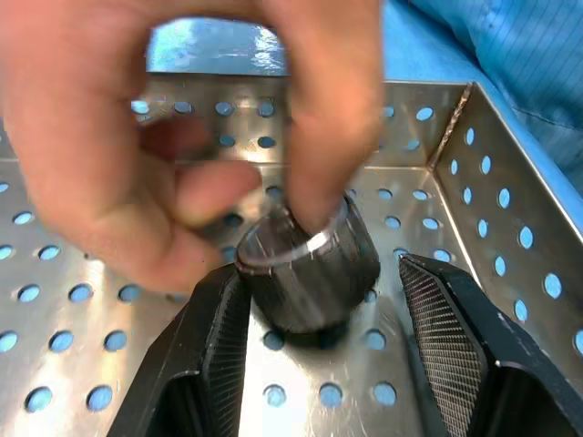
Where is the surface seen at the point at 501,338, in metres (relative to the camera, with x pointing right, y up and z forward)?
(0.038, -0.021, 0.064)

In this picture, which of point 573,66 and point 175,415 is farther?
point 573,66

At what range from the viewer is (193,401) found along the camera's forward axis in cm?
6.1

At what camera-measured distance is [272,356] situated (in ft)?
0.35

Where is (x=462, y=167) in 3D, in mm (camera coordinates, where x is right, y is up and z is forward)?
(68, 22, 141)

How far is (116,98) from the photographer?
0.235 feet

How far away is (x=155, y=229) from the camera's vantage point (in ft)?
0.29

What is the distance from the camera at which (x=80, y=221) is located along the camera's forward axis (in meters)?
0.08

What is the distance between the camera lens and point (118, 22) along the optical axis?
64 mm

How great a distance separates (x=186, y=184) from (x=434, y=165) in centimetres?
11.1

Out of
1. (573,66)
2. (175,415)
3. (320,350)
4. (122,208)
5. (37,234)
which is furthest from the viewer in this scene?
(573,66)

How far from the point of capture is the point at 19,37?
6.2 cm

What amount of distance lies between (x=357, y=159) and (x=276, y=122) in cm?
8.0

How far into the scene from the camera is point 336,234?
3.53 inches

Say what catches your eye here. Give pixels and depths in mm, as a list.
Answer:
- metal roller (308,264): 88 mm

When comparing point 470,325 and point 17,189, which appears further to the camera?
point 17,189

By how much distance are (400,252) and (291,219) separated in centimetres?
5.0

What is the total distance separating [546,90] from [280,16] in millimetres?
202
